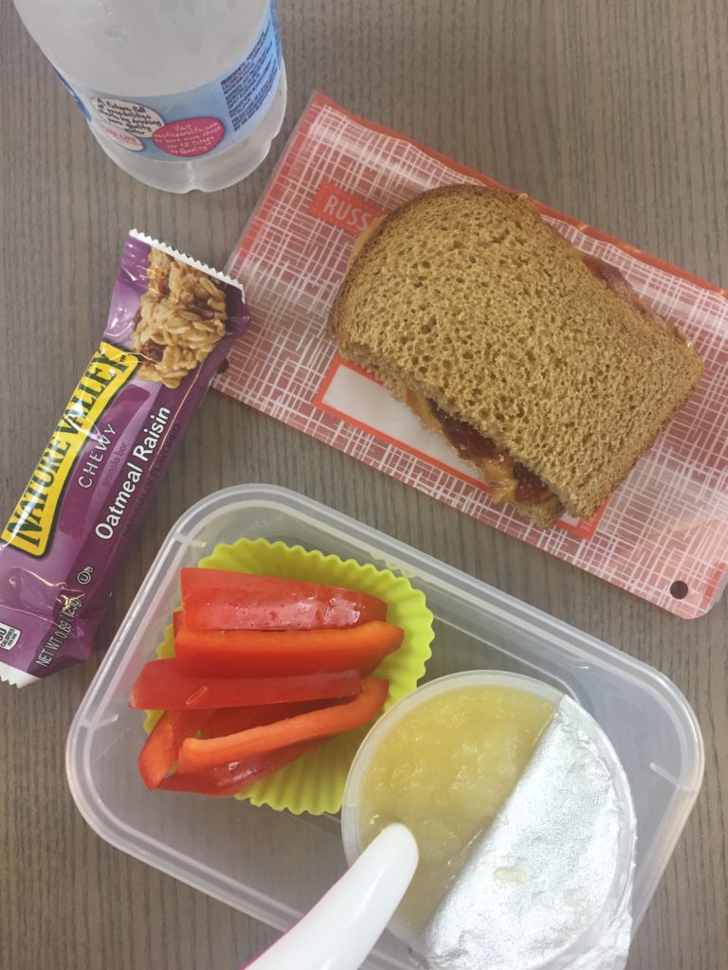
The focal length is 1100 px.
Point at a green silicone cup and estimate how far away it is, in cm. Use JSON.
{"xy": [397, 669], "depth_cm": 33.3}
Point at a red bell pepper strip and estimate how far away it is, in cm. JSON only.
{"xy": [232, 691], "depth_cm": 31.2}
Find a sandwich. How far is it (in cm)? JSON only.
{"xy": [512, 349], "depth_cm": 32.8}
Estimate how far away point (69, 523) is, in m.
0.333
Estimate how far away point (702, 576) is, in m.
0.351
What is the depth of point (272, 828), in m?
0.343
